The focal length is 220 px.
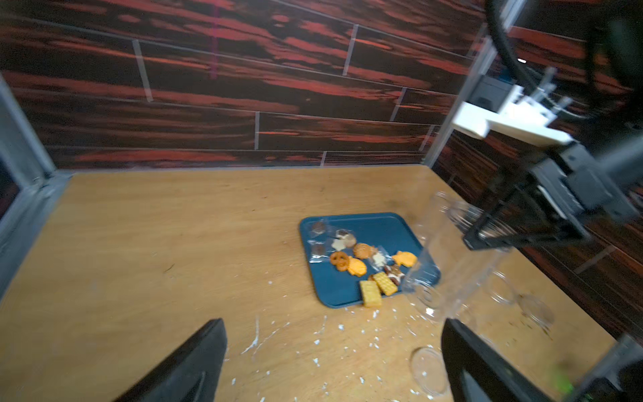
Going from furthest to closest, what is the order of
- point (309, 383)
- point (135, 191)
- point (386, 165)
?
1. point (386, 165)
2. point (135, 191)
3. point (309, 383)

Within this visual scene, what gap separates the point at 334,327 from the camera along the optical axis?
39.5 cm

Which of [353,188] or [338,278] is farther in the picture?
[353,188]

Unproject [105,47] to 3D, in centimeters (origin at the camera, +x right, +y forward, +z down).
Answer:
(-39.9, 40.0, -26.0)

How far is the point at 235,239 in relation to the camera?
47.9 cm

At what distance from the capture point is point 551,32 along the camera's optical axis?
0.619m

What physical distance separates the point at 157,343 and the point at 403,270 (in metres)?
0.461

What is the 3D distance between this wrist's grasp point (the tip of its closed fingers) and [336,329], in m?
0.337

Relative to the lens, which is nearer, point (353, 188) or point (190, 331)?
point (190, 331)

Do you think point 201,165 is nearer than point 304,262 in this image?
No

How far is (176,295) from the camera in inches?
14.65

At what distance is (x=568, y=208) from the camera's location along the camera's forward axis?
16.0 cm

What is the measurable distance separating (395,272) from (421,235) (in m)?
0.174

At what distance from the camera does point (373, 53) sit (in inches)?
24.00

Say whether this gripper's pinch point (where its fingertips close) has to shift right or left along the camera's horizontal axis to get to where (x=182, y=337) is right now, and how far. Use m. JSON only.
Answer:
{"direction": "left", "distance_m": 0.219}

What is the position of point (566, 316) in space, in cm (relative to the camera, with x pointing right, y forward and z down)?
(57.2, 54.1, 25.4)

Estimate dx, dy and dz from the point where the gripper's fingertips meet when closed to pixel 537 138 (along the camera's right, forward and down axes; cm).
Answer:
(17.5, 9.4, -10.2)

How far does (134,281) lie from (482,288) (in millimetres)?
714

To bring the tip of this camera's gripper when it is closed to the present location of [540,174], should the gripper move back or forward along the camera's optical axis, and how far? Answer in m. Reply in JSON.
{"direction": "forward", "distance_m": 0.073}

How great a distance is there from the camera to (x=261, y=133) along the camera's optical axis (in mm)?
621

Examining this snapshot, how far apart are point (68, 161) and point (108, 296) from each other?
0.338 metres

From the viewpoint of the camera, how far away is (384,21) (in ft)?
1.868

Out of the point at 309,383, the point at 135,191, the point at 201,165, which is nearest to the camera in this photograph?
the point at 309,383

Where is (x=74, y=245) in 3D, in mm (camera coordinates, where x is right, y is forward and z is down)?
(-447, 394, 68)

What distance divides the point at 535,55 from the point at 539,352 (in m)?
0.735

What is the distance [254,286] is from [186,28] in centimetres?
47.2

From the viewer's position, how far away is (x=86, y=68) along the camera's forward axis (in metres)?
0.407
